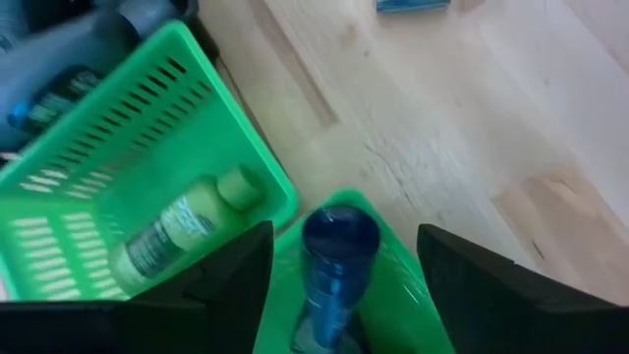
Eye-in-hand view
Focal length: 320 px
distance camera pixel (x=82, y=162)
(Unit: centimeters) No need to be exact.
Estimated at 19 cm.
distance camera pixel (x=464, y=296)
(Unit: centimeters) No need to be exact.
Estimated at 8 cm.
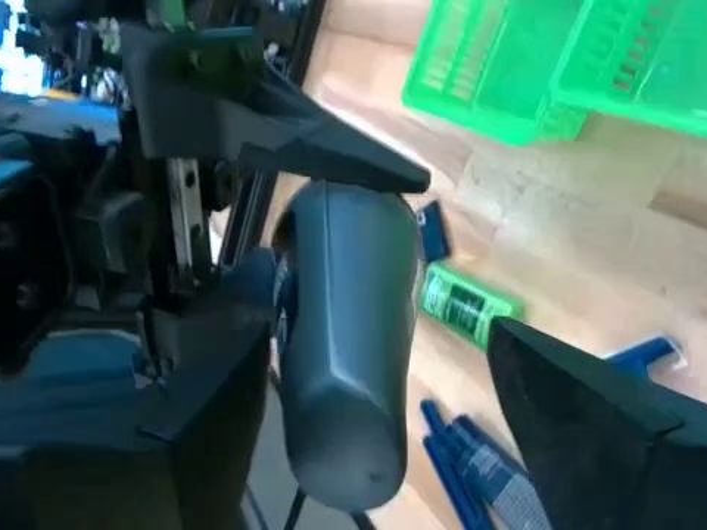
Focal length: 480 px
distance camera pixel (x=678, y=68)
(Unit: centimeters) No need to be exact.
Estimated at 24 cm.
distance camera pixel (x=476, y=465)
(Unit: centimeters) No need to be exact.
Estimated at 30 cm.
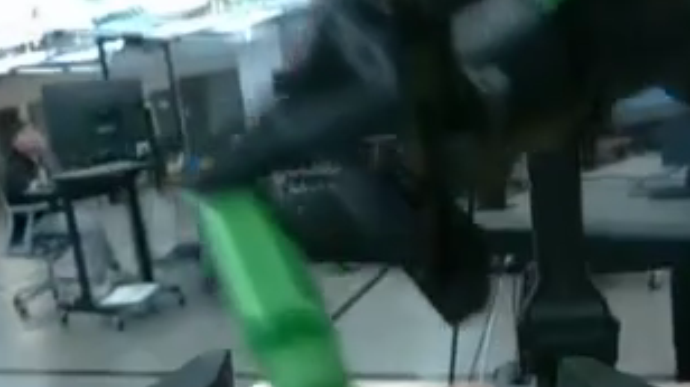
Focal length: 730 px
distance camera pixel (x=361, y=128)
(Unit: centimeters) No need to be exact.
Estimated at 23 cm.
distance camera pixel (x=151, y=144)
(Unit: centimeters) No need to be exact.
Estimated at 415 cm.
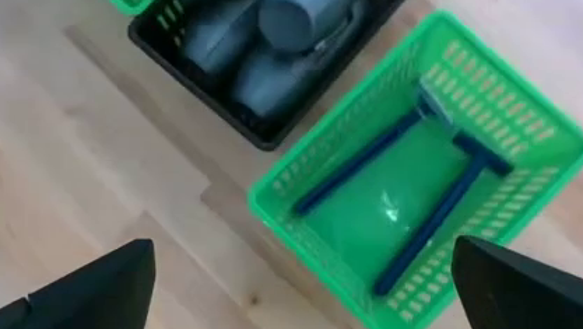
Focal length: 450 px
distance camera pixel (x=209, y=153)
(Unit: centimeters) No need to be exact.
Estimated at 31 cm.
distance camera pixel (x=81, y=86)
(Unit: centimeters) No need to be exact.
Estimated at 31 cm.
